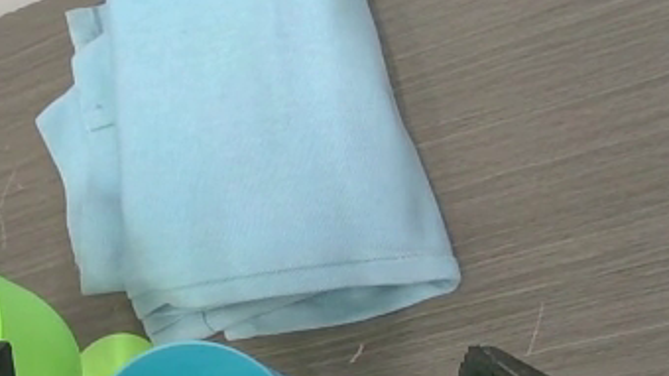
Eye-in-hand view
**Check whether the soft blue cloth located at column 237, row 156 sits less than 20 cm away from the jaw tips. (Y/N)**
N

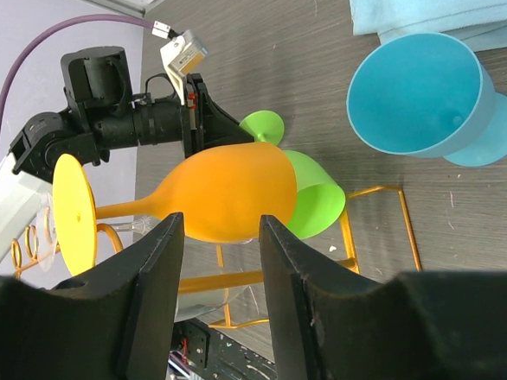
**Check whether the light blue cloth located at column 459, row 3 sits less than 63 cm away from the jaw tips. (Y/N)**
Y

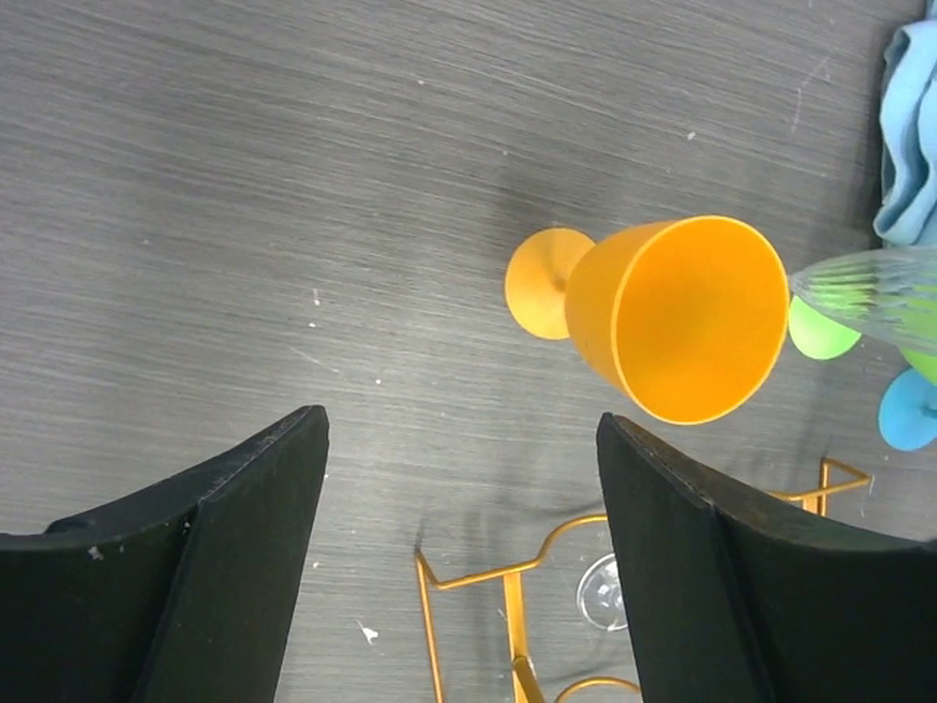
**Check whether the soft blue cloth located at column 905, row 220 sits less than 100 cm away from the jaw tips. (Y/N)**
Y

